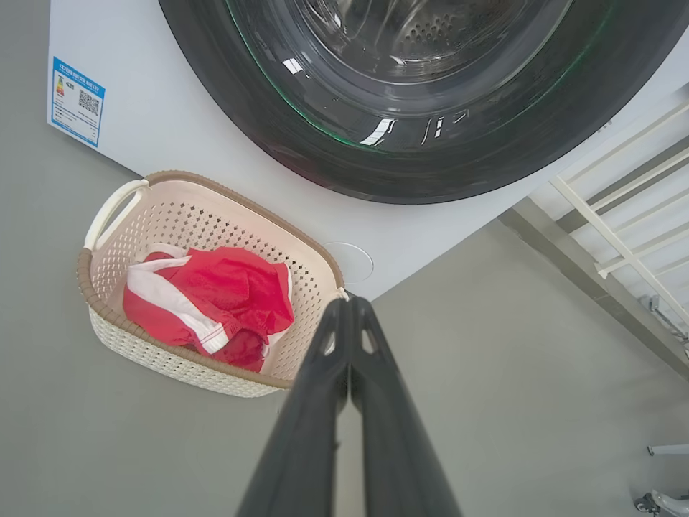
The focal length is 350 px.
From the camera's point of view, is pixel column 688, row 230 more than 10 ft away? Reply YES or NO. NO
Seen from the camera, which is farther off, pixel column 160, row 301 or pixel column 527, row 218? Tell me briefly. Pixel column 527, row 218 is deeper.
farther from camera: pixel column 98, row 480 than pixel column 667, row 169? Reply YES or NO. NO
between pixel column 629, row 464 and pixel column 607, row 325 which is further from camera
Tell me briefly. Pixel column 607, row 325.
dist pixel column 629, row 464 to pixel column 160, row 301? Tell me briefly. Around 4.9 ft, point to point.
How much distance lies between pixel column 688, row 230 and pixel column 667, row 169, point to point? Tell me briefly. It's about 1.1 ft.
